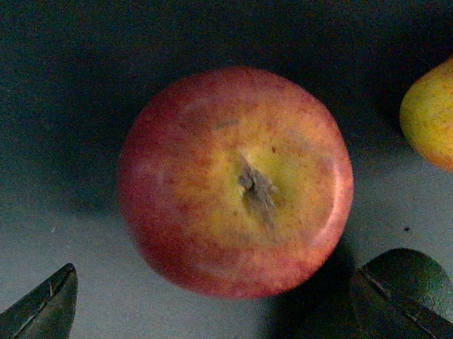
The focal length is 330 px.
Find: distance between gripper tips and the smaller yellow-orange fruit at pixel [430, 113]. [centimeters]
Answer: 10.8cm.
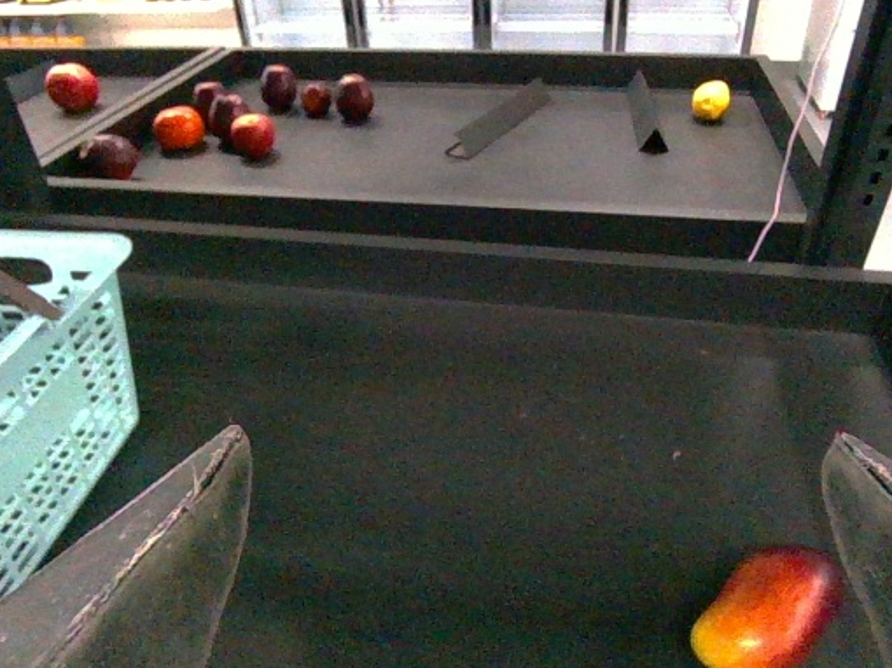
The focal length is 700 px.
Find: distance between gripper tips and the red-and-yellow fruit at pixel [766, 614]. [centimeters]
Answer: 43.0cm.
